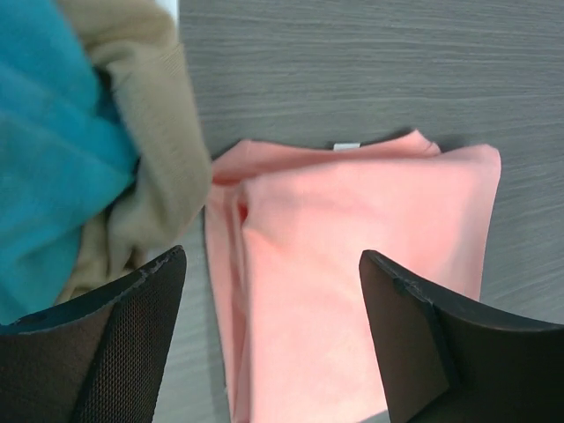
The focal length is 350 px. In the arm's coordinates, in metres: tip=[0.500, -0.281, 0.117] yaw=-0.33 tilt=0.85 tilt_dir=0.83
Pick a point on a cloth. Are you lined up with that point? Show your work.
Cloth: pixel (294, 213)
Where the gripper would land, going straight down: (217, 224)
Offset right in the image ≈ 0.038 m
Offset up in the image ≈ 0.010 m
Image right, in the arm's axes = (cos(yaw), sin(yaw)) = (cos(-0.33), sin(-0.33)) = (0.946, -0.324)
Image up, in the arm's axes = (-sin(yaw), cos(yaw)) = (0.324, 0.946)
Move = offset right · image right + offset up · image up = 0.038 · (0.946, -0.324) + 0.010 · (0.324, 0.946) = (0.039, -0.003) m
Goal = tip + move = (0.500, -0.281) + (0.039, -0.003) = (0.539, -0.284) m
Distance to move = √(0.039² + (-0.003)²) = 0.039 m
Lined up (within 0.02 m)? 0.039 ≥ 0.02, so no
